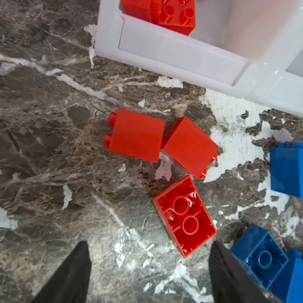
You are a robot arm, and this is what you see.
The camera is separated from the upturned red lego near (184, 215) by 6.4 inches.
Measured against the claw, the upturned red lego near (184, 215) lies right.
